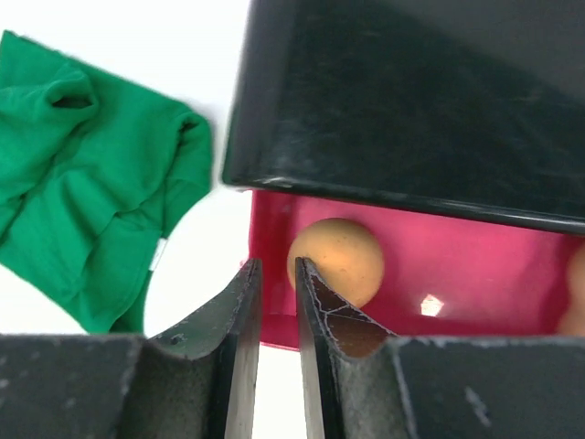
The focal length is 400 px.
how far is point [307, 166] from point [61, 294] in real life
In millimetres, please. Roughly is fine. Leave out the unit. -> 317
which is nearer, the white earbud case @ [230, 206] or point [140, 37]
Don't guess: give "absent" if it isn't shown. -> absent
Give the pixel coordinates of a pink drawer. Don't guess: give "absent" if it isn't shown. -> [481, 265]
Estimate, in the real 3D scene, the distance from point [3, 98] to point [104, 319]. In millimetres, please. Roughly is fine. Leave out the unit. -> 196
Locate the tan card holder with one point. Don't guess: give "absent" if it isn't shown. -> absent
